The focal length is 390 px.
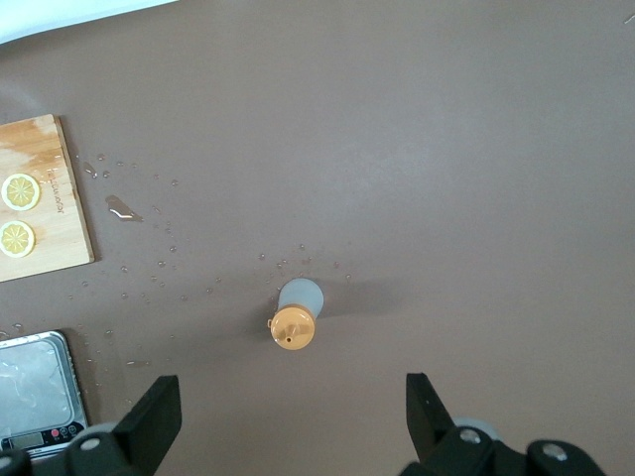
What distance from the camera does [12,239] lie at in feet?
1.985

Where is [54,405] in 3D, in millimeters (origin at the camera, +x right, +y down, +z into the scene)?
(-422, 263, 604)

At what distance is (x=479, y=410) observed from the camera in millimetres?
627

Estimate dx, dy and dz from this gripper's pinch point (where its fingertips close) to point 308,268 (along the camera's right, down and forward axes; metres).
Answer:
(-0.008, -0.014, 0.454)

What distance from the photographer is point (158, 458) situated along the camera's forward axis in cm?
12.7

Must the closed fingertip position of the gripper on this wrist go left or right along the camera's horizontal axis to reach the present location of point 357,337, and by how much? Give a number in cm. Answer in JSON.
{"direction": "right", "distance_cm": 7.2}

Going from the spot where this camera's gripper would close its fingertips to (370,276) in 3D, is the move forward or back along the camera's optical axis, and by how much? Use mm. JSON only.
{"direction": "forward", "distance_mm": 452}

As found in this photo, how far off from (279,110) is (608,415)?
724mm

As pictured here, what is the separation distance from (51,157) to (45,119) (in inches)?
2.35

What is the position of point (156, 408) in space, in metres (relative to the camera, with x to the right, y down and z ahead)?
(-0.054, 0.056, 0.126)

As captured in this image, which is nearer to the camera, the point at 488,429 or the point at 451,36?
the point at 451,36

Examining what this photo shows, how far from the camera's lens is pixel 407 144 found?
0.598 m

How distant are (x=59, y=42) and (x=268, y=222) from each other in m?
0.434

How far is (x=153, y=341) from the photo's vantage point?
24.87 inches

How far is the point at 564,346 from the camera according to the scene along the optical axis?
615 mm

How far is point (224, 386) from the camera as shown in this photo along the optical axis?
0.635 metres

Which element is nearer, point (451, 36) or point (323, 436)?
point (451, 36)

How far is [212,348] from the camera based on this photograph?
630 millimetres

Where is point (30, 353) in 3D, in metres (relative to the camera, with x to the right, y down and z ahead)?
(-0.455, 0.179, 0.598)

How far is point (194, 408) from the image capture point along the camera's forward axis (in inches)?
25.15

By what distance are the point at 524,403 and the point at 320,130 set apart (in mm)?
552

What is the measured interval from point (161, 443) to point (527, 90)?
661mm

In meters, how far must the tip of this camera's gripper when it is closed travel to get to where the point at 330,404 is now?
0.515

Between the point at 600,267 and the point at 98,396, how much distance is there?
0.848 metres
